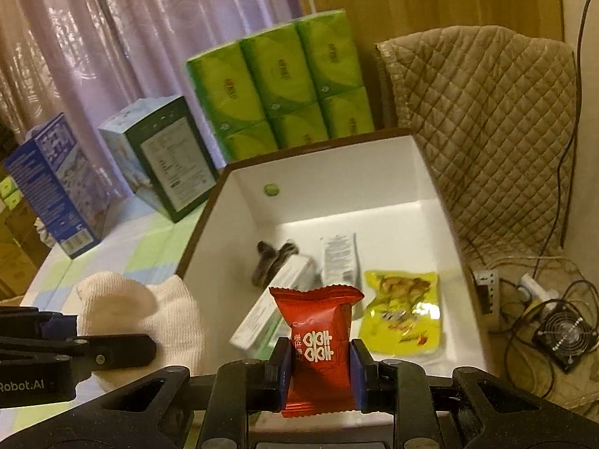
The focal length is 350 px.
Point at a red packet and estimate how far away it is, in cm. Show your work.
Position in the image: (319, 316)
Opposite edges: (316, 289), (320, 413)
Apparent size = √((320 − 316)² + (413 − 289)²) = 124 px
Real size ≈ 5.2 cm
Depth = focal length × real size / apparent size = 350 × 5.2 / 124 = 14.7 cm
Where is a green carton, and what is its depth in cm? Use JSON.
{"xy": [326, 38], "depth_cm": 43.2}
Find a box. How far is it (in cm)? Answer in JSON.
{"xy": [50, 169], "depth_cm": 50.4}
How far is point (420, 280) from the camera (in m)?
0.365
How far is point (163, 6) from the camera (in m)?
1.041
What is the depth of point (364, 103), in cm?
52.0
